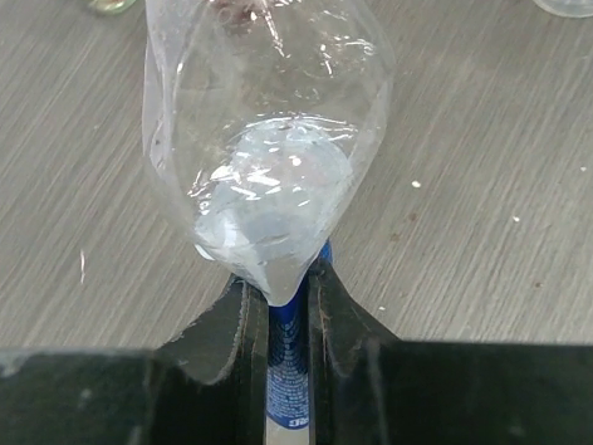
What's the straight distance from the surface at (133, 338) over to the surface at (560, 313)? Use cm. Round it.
Roughly 26 cm.
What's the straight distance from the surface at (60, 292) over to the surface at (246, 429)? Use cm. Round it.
Roughly 32 cm.
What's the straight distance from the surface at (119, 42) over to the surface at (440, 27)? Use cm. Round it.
Roughly 26 cm.
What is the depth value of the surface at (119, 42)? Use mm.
Roughly 409 mm.
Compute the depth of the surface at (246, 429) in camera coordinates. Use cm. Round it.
Roughly 8 cm.
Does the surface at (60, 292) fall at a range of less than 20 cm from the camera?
No.
